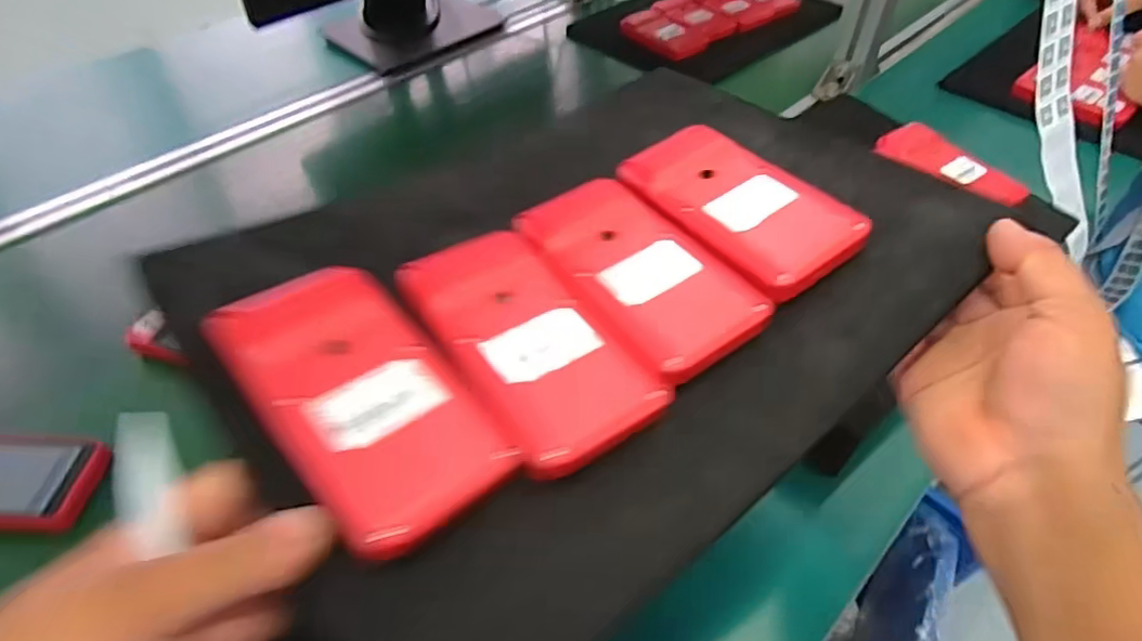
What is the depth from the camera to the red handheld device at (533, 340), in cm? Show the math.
Edge pixels: (463, 242), (613, 446)
Actual size parallel to the image plane ~ 10.9 cm
Size in the image = sqrt((613 - 463)**2 + (446 - 242)**2) = 253 px
Focal length ~ 630 px
Depth = focal length * actual size / size in the image = 630 * 10.9 / 253 = 27.1 cm
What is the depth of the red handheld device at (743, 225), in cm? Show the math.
Edge pixels: (666, 137), (836, 268)
Actual size parallel to the image plane ~ 10.8 cm
Size in the image = sqrt((836 - 666)**2 + (268 - 137)**2) = 215 px
Depth = focal length * actual size / size in the image = 630 * 10.8 / 215 = 31.6 cm
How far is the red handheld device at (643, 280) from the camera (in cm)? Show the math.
Edge pixels: (547, 200), (731, 352)
Actual size parallel to the image plane ~ 11.3 cm
Size in the image = sqrt((731 - 547)**2 + (352 - 200)**2) = 239 px
Depth = focal length * actual size / size in the image = 630 * 11.3 / 239 = 29.8 cm
